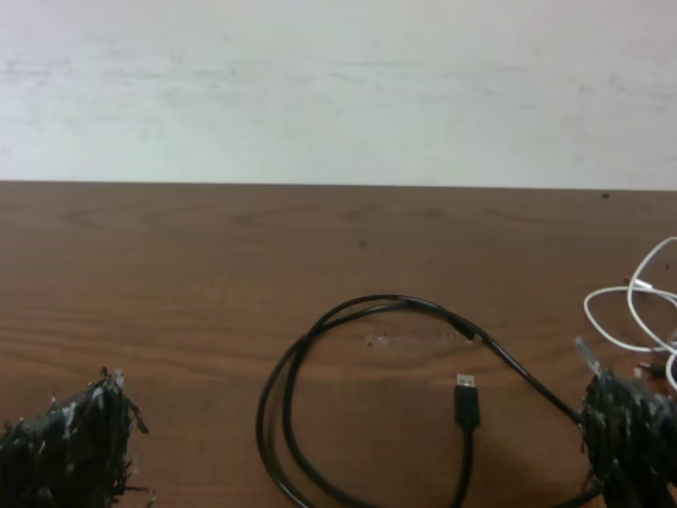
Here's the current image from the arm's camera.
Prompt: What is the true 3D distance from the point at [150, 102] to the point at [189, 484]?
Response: approximately 0.459 metres

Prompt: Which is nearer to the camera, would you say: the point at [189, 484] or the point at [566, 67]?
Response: the point at [189, 484]

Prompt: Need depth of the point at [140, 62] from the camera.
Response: approximately 0.535 metres

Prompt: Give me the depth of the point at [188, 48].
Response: approximately 0.527 metres

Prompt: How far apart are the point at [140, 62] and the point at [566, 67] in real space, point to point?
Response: approximately 0.504 metres

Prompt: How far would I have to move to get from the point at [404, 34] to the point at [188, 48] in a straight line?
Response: approximately 0.249 metres

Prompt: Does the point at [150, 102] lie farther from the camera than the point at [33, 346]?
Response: yes

